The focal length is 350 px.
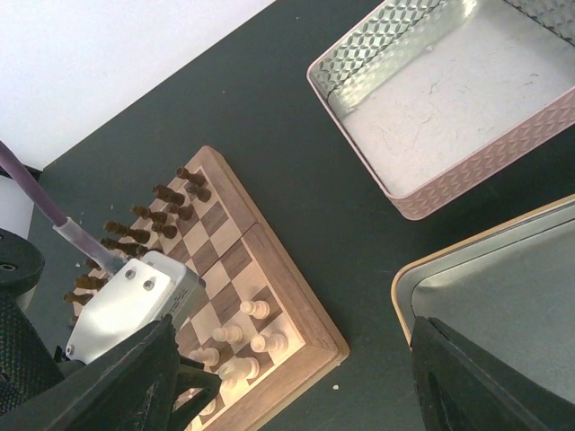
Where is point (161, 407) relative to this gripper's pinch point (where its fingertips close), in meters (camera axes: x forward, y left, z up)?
(-0.011, 0.033, -0.013)

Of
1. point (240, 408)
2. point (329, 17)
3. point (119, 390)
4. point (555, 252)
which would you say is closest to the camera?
point (119, 390)

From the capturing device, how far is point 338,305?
299 millimetres

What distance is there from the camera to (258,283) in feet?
1.048

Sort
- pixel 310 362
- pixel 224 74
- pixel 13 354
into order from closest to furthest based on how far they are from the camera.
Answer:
pixel 13 354 → pixel 310 362 → pixel 224 74

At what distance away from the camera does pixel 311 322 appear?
0.280m

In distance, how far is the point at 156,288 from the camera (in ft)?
0.640

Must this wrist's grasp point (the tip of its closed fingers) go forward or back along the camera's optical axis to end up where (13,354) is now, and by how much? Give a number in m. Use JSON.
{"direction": "forward", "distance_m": 0.042}

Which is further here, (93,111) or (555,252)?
(93,111)

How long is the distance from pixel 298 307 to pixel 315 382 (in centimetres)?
6.1

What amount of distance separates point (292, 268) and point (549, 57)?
0.262 m

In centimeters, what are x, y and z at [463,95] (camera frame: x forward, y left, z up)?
(29.4, -15.1, 10.2)

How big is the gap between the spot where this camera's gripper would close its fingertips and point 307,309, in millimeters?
195

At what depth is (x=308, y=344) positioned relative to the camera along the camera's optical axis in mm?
276

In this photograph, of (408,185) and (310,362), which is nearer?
(310,362)

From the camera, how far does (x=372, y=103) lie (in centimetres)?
34.1

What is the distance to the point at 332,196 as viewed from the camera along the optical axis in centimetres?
33.5

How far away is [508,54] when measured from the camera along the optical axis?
0.931 ft

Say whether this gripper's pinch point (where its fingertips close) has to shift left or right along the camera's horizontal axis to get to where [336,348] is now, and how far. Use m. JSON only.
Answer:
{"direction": "right", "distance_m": 0.037}

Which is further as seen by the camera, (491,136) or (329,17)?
(329,17)

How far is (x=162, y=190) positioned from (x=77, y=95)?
0.370m

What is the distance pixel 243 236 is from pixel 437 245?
0.174 metres

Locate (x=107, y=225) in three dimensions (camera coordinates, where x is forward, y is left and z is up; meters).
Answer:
(0.389, 0.196, -0.010)

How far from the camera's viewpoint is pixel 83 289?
47.3cm

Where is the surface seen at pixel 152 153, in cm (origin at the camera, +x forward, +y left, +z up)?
(52.7, 19.8, 9.4)

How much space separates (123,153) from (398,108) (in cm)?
44.8

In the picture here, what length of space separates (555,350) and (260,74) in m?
0.406
